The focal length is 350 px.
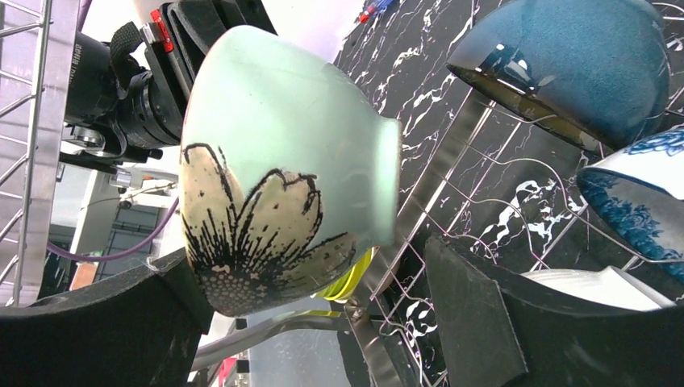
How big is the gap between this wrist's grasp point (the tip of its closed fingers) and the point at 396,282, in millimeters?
304

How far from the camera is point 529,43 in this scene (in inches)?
6.85

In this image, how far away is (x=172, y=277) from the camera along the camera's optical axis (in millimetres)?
99

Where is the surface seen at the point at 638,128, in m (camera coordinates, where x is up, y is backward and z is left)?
(0.034, -0.171, -0.146)

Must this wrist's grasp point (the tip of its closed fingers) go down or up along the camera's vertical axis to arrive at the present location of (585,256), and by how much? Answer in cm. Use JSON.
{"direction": "down", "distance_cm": 2.7}

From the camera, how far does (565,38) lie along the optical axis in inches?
6.62

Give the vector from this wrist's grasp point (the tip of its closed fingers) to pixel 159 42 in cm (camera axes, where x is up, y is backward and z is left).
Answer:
(10.0, -3.5, 8.9)

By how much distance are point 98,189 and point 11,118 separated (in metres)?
0.899

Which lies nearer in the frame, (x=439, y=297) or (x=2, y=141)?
(x=439, y=297)

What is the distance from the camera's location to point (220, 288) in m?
0.113

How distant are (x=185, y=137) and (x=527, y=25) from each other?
173 mm

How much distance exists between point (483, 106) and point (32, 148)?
0.377 meters

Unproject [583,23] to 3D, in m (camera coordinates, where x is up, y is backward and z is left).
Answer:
(0.085, -0.169, -0.118)

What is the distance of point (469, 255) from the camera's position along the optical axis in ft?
0.365

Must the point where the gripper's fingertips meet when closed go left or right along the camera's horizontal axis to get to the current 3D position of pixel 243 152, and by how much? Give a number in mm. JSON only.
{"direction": "left", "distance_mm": 20}

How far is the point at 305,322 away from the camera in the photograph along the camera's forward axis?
1.162ft

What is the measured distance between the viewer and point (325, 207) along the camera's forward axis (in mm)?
111

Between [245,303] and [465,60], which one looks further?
[465,60]

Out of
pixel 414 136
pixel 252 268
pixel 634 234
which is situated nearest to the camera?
pixel 252 268

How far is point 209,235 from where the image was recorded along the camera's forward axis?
0.103 meters

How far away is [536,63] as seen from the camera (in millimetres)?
175

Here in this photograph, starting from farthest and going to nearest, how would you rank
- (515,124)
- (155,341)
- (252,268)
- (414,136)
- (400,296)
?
(414,136) → (400,296) → (515,124) → (252,268) → (155,341)

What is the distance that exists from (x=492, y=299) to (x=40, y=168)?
250 millimetres

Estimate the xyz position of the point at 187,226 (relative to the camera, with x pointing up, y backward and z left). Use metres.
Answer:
(-0.009, -0.103, 0.046)

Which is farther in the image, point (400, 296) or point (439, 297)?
point (400, 296)

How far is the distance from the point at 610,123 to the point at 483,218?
7.41 inches

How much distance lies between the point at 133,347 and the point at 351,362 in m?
0.442
